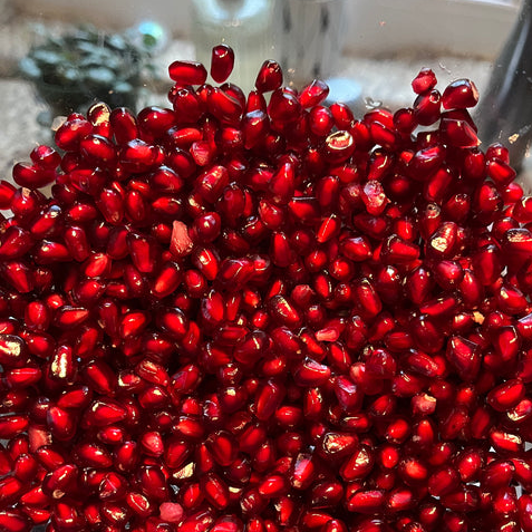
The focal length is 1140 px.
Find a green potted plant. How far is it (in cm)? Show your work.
Pixel: (87, 68)
Edges: (21, 74), (150, 64)
Size in pixels = √((150 - 21)² + (74 - 64)²) = 129 px
Actual size ≈ 10.3 cm
Depth = focal length × actual size / size in pixels = 1140 × 10.3 / 129 = 91.0 cm
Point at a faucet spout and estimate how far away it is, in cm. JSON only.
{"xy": [529, 67], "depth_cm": 86.2}
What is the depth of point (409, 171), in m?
0.717
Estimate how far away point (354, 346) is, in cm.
71.2
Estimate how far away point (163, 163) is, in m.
0.724
